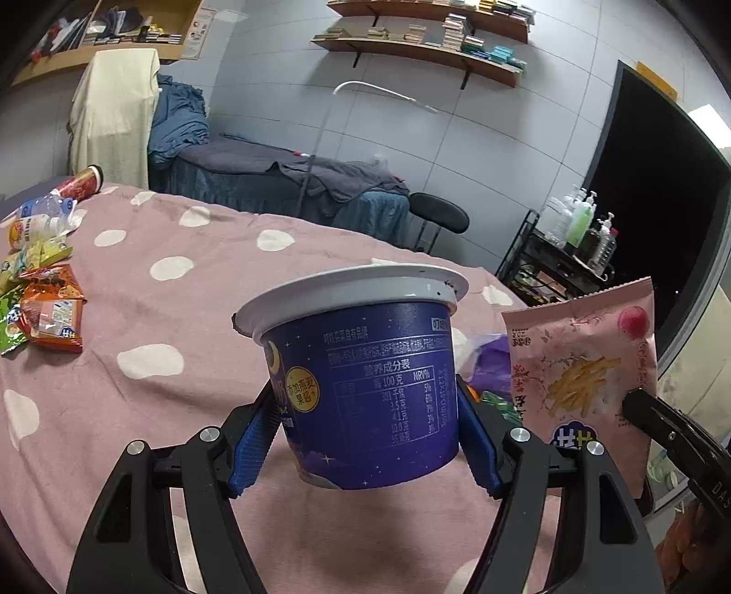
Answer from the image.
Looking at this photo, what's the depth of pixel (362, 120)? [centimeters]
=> 137.3 cm
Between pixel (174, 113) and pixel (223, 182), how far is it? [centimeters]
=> 109.6 cm
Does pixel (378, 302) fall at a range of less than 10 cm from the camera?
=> yes
